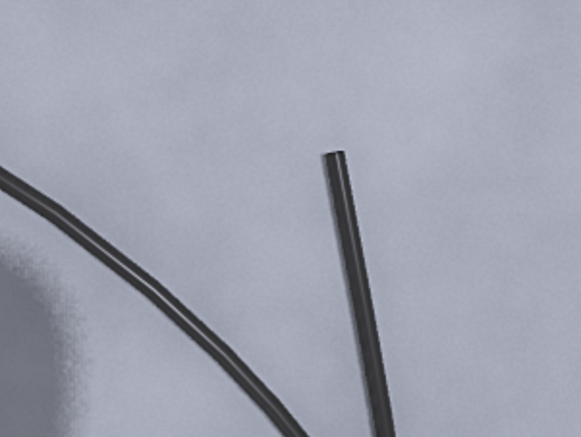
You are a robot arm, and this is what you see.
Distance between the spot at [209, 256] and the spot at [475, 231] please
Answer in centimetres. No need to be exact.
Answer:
7 cm.
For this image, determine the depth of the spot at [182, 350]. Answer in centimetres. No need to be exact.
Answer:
30 cm.
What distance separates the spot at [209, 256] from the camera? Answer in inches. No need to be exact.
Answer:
12 in.
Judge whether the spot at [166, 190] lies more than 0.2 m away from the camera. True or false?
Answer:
True.
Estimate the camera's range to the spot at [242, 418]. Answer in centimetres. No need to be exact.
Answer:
30 cm.
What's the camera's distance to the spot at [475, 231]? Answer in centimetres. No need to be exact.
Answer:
31 cm.
